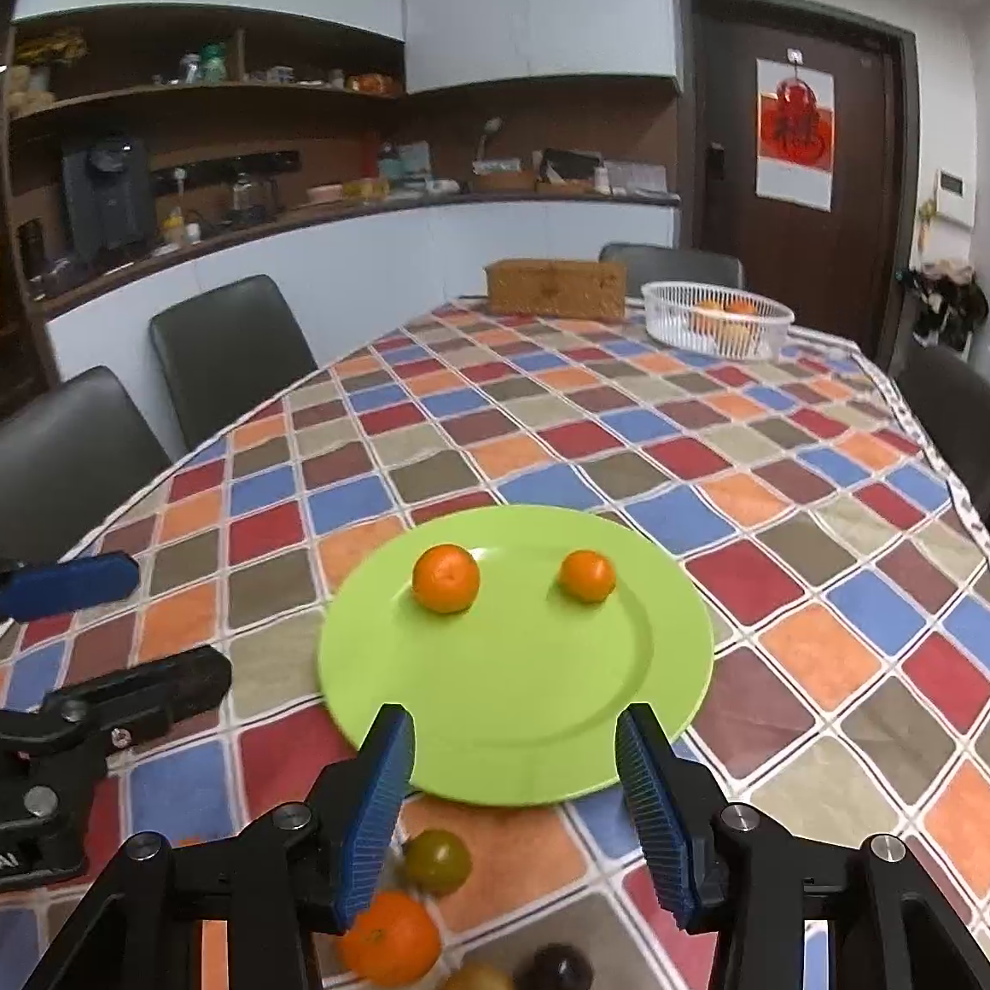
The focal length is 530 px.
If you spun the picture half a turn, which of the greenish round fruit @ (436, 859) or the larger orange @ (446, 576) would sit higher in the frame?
The greenish round fruit

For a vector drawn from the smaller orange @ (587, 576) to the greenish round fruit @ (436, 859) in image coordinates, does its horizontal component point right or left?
Left

